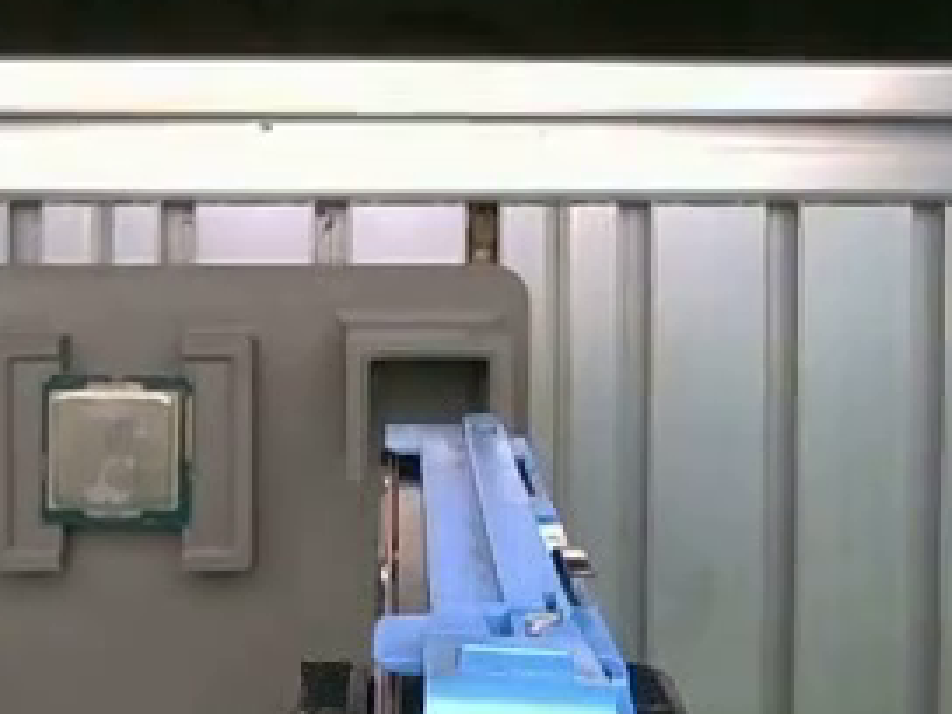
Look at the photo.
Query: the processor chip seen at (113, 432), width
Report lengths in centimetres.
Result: Around 3.5 cm.
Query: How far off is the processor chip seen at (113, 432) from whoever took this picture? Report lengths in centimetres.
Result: Around 34.1 cm.
